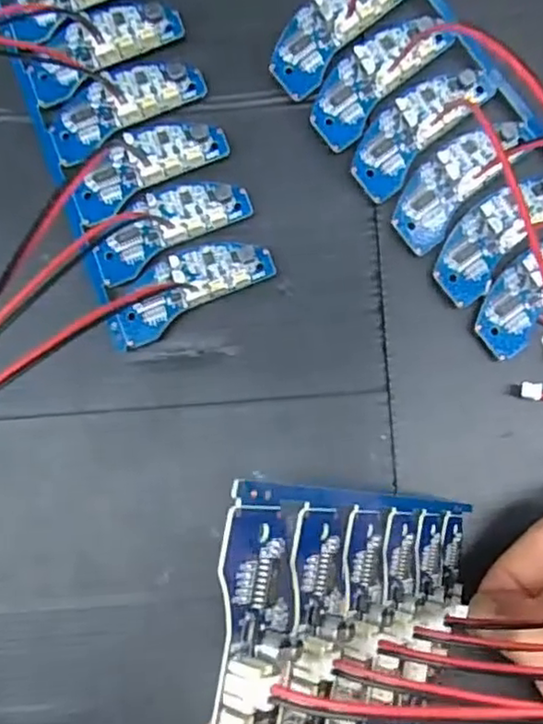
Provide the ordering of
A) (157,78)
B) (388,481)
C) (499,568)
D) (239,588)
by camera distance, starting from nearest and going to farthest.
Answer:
1. (239,588)
2. (499,568)
3. (388,481)
4. (157,78)

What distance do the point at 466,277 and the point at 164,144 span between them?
13.1 cm

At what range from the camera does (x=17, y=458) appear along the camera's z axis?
261 millimetres

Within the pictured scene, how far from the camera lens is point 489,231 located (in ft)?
0.82

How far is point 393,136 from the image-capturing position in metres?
0.26

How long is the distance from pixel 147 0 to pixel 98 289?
12.0 cm

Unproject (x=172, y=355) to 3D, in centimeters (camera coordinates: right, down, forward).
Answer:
(-4.0, -0.2, 26.1)

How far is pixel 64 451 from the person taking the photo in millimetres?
261

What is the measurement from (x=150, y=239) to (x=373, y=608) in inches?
6.57

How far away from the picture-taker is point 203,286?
0.25 meters

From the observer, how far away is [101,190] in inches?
10.51

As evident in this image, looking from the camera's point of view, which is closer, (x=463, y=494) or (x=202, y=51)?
(x=463, y=494)

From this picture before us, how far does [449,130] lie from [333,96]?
48 millimetres

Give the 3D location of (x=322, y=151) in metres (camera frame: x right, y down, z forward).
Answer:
(0.020, -0.083, 0.264)

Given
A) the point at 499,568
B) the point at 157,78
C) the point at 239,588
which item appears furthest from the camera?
the point at 157,78

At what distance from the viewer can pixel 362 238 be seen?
10.28 inches

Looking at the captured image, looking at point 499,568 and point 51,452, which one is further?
point 51,452

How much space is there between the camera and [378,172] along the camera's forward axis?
0.847ft

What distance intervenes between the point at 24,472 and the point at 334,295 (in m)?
0.14

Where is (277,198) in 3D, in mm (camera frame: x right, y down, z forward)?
(2, -65, 264)

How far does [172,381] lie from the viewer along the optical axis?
0.848 feet

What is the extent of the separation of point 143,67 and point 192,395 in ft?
0.44

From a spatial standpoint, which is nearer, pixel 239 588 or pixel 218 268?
pixel 239 588
